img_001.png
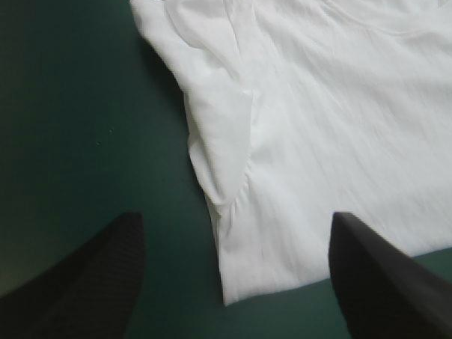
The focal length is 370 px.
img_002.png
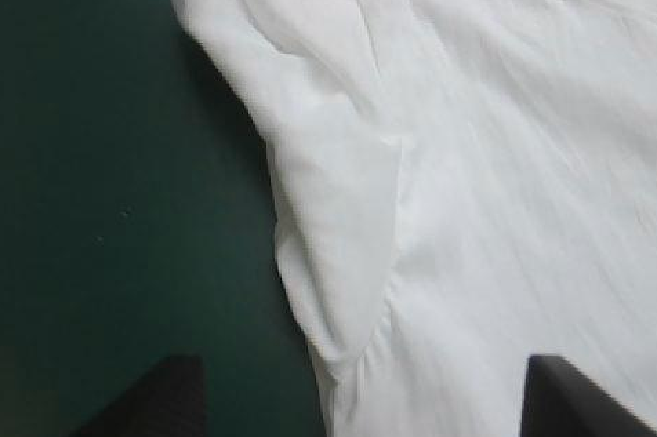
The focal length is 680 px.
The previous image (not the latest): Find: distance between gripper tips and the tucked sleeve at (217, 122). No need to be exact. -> 18 centimeters
